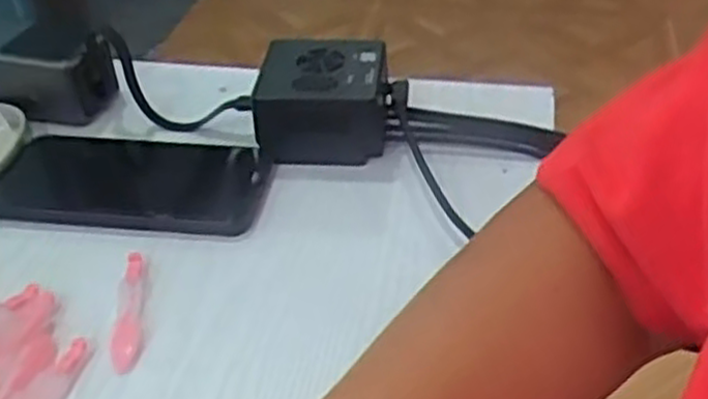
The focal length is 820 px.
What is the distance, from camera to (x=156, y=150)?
536 mm

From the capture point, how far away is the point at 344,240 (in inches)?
18.54

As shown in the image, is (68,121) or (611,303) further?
(68,121)

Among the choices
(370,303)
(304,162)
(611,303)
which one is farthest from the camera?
(304,162)

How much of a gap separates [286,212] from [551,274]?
0.22 meters

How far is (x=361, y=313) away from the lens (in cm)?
43.0

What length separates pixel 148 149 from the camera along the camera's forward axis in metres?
0.54

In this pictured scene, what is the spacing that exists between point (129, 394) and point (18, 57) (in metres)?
0.26

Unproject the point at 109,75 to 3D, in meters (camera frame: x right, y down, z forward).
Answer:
(-0.166, -0.084, 0.563)

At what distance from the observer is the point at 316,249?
1.530 feet

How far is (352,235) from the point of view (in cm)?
47.3

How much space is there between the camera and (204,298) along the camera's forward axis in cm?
43.1

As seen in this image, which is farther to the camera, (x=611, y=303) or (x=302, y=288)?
(x=302, y=288)

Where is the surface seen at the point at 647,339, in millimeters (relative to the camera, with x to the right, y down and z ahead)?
(123, 59, 341)

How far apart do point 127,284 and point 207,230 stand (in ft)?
0.19

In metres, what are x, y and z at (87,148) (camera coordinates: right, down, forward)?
(-0.174, -0.033, 0.540)

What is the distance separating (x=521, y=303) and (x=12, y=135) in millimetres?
369

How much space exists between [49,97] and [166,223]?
0.14m

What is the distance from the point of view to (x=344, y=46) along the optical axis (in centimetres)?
54.9

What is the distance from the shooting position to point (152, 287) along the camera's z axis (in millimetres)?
434

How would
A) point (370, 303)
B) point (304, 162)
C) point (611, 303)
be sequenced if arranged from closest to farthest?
1. point (611, 303)
2. point (370, 303)
3. point (304, 162)

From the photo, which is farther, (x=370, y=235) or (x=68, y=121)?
(x=68, y=121)

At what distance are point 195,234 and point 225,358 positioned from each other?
0.293ft
